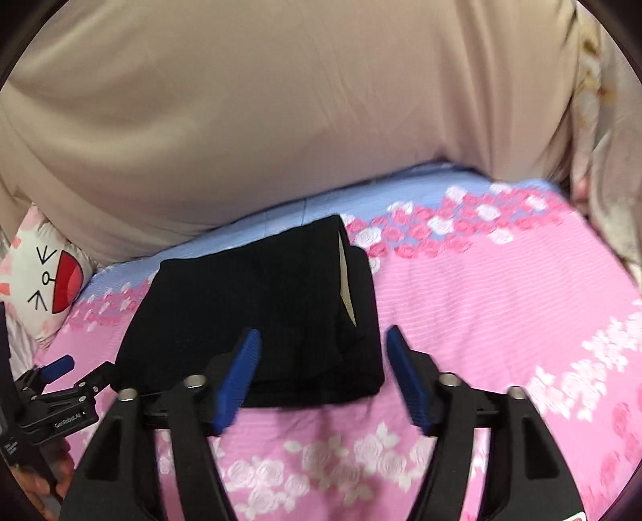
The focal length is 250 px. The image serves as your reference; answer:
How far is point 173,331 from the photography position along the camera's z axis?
224 millimetres

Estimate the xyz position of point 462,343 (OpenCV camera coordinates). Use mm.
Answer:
(122, 64, 185)

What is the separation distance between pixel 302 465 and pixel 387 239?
0.27 meters

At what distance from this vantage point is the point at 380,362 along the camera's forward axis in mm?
169

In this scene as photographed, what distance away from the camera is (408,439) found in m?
0.14

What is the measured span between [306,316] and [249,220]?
0.984 ft

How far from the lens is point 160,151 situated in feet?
0.85

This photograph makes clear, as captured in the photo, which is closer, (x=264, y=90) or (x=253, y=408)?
(x=253, y=408)

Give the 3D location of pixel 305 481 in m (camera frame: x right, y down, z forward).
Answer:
(-0.012, 0.156, 0.133)

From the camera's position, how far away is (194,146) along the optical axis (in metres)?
0.27

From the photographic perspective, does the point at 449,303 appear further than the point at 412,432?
Yes

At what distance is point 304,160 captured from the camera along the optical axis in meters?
0.32

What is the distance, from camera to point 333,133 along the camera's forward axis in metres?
0.29

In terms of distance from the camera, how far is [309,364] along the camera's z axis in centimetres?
16.5

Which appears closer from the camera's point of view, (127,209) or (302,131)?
(302,131)

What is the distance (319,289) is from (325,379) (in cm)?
7.6

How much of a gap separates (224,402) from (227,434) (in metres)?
0.15
